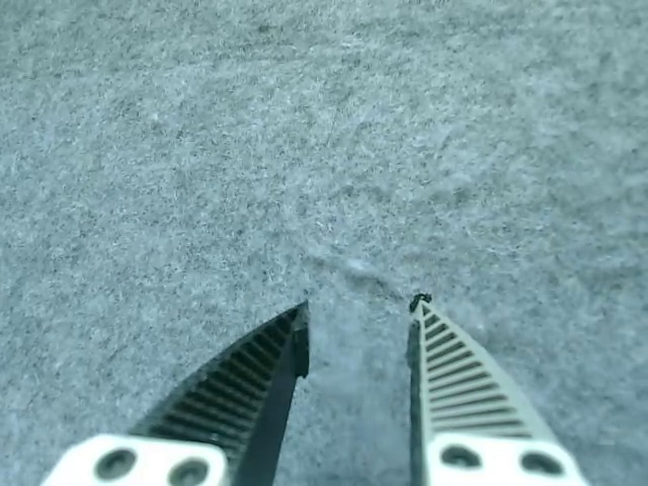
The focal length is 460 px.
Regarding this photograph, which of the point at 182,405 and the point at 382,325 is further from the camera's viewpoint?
the point at 382,325

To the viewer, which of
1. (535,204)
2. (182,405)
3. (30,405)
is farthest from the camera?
(30,405)

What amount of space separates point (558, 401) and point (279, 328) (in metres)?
0.081

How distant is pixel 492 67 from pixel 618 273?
0.257 ft

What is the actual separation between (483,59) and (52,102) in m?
0.209

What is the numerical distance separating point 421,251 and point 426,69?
67 millimetres

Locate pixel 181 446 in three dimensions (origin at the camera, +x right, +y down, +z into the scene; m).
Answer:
(-0.023, 0.034, 0.076)

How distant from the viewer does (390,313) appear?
150mm

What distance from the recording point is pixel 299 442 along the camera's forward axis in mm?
151

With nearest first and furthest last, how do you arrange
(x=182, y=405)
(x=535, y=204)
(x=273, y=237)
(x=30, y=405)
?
(x=182, y=405) → (x=535, y=204) → (x=273, y=237) → (x=30, y=405)

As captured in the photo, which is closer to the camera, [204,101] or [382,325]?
[382,325]

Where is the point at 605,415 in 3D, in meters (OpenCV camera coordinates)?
(0.077, 0.047, 0.124)

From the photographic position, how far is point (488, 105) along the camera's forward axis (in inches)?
6.09

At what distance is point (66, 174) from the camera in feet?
0.719

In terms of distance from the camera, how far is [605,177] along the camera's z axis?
137 millimetres

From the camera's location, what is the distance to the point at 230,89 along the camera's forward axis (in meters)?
0.196

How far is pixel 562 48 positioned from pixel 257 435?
5.90 inches

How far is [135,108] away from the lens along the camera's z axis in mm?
213

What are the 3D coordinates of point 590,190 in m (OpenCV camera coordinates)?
(0.081, -0.015, 0.138)

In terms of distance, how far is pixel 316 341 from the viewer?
15.7cm

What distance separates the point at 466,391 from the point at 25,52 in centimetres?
28.6

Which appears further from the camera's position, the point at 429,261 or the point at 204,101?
the point at 204,101

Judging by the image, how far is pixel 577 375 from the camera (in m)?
0.129
